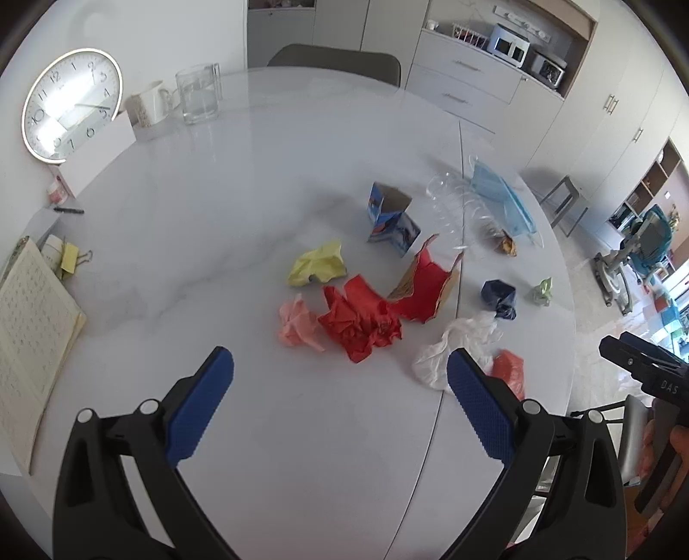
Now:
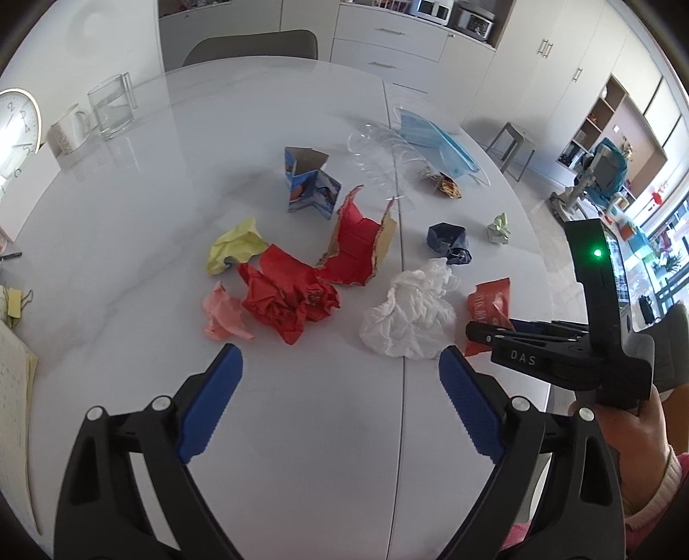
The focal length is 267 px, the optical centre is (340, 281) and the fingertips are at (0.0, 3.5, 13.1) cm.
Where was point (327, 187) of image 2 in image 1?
[407, 229]
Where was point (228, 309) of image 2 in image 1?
[306, 321]
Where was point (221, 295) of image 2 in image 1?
[301, 308]
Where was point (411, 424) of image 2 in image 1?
[435, 449]
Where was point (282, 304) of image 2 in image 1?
[358, 328]
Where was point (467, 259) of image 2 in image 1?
[512, 316]
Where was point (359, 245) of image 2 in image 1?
[424, 286]
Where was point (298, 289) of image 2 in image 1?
[373, 318]
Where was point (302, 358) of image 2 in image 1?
[360, 376]
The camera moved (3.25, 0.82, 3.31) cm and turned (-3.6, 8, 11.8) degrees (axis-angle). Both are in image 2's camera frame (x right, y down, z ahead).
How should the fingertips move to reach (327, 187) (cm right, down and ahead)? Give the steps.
In image 1: (407, 229)
Lens distortion: too large to triangulate
Depth ~ 25.6 cm
Right of the camera ~ -1.3 cm
Down from the camera ~ -9.4 cm
From the fingertips = (right, down, depth) - fingertips = (-1.3, -9.4, 25.6) - (0.0, 3.5, 13.1) = (-1.3, -12.9, 12.5) cm
Is that point where the fingertips would close? no
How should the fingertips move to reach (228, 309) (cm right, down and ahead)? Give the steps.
In image 1: (306, 321)
Lens distortion: too large to triangulate
Depth ~ 19.8 cm
Right of the camera ~ -8.8 cm
Down from the camera ~ 2.2 cm
From the fingertips = (right, down, depth) - fingertips = (-8.8, 2.2, 19.8) - (0.0, 3.5, 13.1) = (-8.8, -1.3, 6.7) cm
Is that point where the fingertips would close? no
